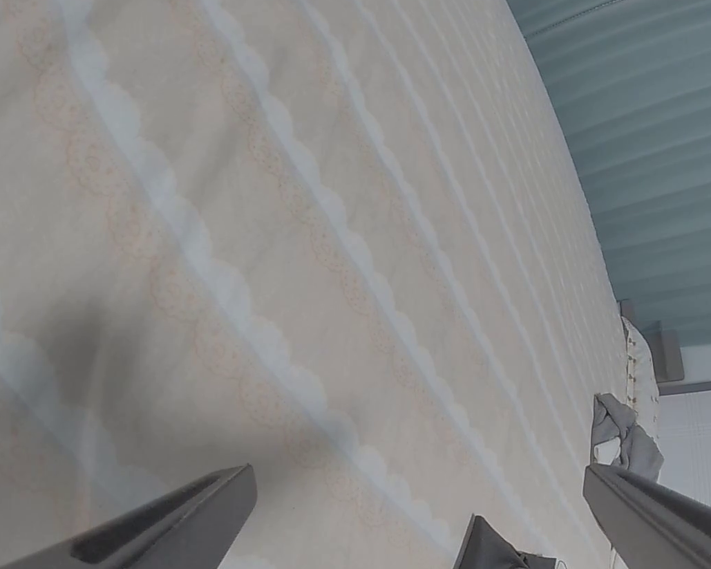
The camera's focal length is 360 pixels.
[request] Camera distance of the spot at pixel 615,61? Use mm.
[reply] About 979 mm
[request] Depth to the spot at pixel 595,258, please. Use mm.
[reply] About 963 mm
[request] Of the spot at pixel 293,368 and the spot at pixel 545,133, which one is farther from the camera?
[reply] The spot at pixel 545,133
